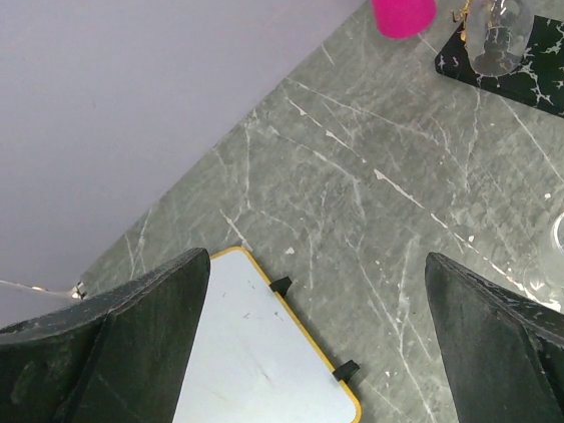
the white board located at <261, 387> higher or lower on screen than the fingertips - lower
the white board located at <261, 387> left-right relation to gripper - left
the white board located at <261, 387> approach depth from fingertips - 2.2in
